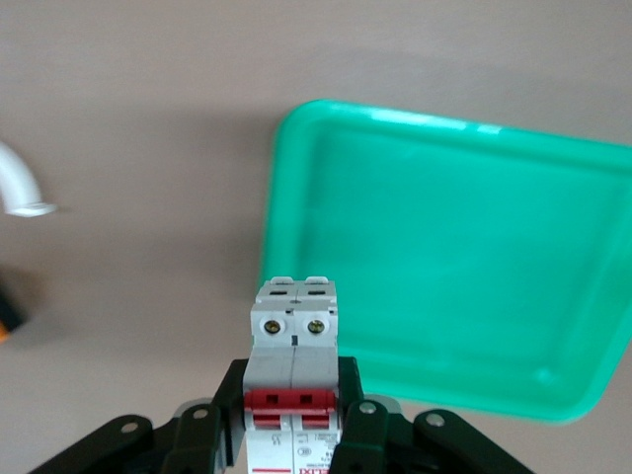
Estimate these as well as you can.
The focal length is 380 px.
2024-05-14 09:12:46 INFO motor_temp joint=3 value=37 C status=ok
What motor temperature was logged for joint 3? The logged motor temperature for joint 3 was 37 C.
What's the range from the camera to the breaker seen at (294, 340)? 15.2cm.
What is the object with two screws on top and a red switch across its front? It is a circuit breaker.
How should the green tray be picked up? Grip it by its raised rim and keep it level so that anything put in it doesn't slide out.
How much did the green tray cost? Can't tell from the photo.
